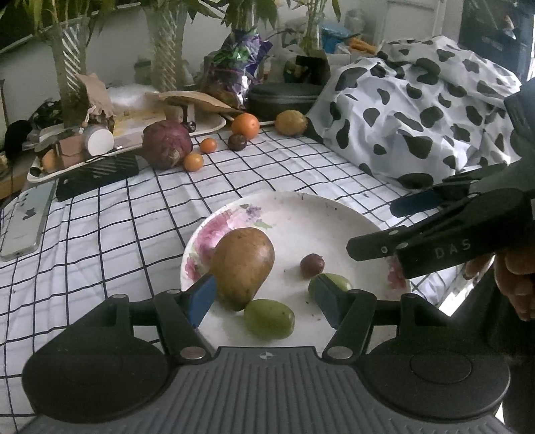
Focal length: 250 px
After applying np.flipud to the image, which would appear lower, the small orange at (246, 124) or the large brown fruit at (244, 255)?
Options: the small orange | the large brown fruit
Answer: the small orange
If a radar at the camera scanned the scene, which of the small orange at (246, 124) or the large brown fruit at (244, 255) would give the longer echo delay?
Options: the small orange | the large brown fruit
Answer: the small orange
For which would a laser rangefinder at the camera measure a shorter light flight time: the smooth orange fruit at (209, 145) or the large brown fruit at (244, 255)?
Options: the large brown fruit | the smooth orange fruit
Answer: the large brown fruit
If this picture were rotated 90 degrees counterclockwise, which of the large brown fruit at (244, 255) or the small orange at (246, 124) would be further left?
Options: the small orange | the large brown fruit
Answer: the small orange
